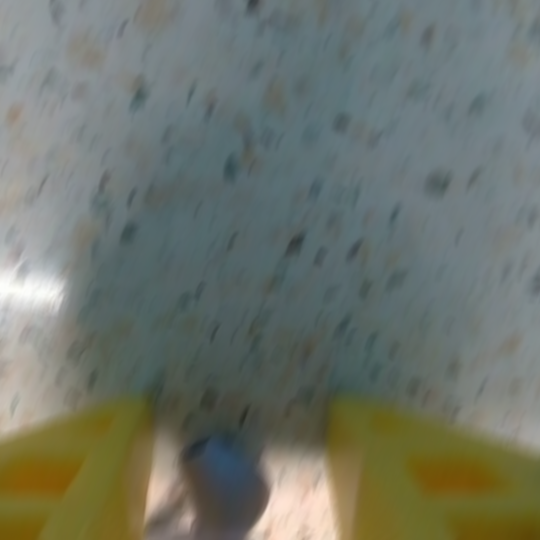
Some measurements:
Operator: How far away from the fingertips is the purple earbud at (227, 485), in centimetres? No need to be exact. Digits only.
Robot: 1
